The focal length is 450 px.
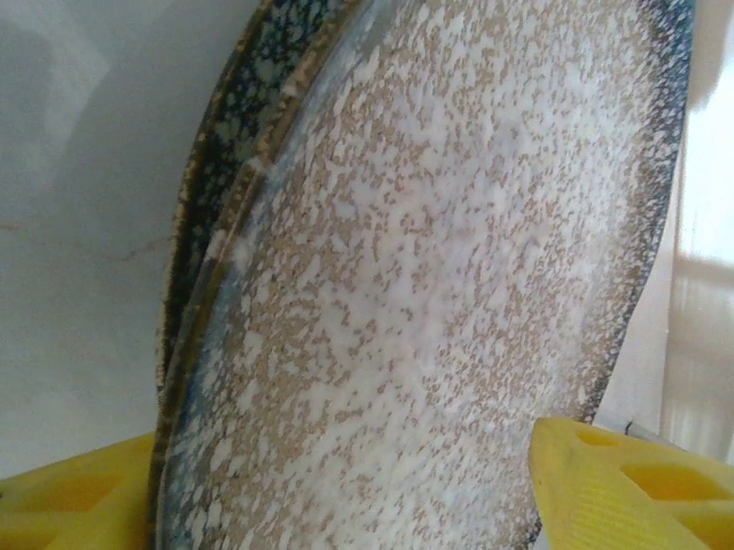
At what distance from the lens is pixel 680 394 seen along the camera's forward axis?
488 millimetres

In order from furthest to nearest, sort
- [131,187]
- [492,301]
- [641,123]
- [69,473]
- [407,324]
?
1. [641,123]
2. [492,301]
3. [407,324]
4. [131,187]
5. [69,473]

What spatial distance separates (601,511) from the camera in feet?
0.216

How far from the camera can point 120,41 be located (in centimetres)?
8.8

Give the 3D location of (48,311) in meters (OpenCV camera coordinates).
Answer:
(-0.067, 0.008, 0.094)

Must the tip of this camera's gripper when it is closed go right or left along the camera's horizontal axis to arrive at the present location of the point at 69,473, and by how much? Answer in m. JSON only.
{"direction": "left", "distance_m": 0.049}

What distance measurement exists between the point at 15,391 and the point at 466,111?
126 mm

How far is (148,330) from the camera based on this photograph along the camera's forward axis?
0.358ft

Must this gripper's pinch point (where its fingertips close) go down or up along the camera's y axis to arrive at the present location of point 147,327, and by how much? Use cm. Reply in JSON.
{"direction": "up", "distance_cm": 2.2}

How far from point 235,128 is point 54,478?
0.214 ft

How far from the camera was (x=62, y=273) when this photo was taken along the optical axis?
94 mm

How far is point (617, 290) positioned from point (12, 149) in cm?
26.2

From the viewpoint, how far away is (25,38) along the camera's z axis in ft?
0.259

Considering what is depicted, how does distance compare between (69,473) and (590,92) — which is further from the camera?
(590,92)

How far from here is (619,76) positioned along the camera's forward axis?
0.182 meters

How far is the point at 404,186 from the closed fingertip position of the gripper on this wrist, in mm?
62

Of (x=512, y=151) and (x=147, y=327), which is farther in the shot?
(x=512, y=151)

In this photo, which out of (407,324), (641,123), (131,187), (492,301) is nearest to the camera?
(131,187)

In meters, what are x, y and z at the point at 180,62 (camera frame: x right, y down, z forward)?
(-0.040, -0.045, 0.096)

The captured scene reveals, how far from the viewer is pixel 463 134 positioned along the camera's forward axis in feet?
0.414

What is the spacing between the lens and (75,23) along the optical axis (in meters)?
0.083

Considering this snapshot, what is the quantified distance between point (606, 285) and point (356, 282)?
177 millimetres

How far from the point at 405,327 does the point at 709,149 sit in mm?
292

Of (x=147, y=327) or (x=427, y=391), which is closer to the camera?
(x=147, y=327)

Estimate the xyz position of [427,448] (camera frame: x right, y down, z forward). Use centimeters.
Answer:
(2.1, 6.3, 16.2)

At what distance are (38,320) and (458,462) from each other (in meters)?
0.151

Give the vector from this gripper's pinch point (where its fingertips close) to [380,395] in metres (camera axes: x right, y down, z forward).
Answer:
(0.002, 0.001, 0.040)
